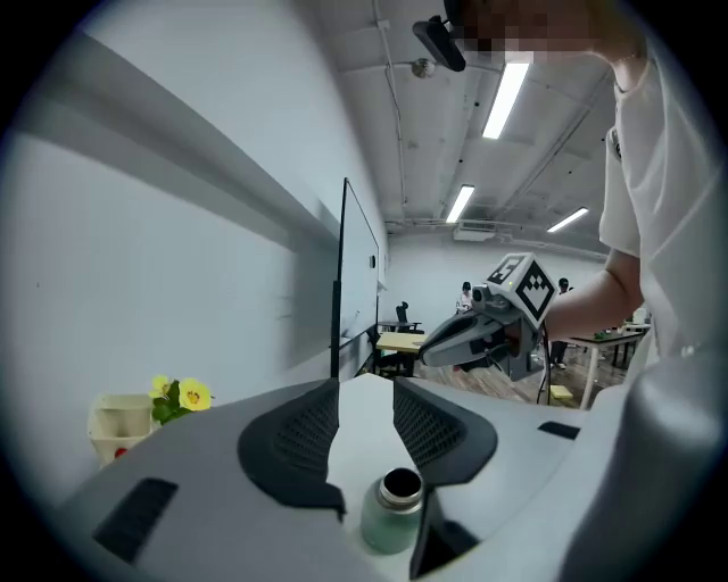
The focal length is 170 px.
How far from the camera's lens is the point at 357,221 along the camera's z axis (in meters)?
1.099

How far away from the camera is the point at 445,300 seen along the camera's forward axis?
4469mm

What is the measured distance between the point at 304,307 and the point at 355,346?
1.349 metres

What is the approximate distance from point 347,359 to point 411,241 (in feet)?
13.344

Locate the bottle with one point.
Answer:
(393, 512)

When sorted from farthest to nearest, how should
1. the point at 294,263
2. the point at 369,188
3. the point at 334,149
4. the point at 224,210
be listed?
the point at 369,188 → the point at 334,149 → the point at 294,263 → the point at 224,210

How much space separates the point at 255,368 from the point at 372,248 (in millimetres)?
1345

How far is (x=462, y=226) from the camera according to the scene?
3985mm

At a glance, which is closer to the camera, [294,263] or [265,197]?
[265,197]

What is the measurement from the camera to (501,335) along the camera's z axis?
0.171m

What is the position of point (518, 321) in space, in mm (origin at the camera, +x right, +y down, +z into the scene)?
(175, 35, 157)

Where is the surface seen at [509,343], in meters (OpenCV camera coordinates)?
(0.176, 0.065, 0.169)

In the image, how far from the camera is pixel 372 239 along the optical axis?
5.292 ft

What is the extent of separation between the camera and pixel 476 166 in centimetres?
234.1

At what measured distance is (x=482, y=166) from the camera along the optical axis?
2299 millimetres

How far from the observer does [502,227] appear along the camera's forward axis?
376.3cm

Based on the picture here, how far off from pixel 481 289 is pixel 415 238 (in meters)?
5.093

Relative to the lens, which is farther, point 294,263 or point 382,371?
point 382,371
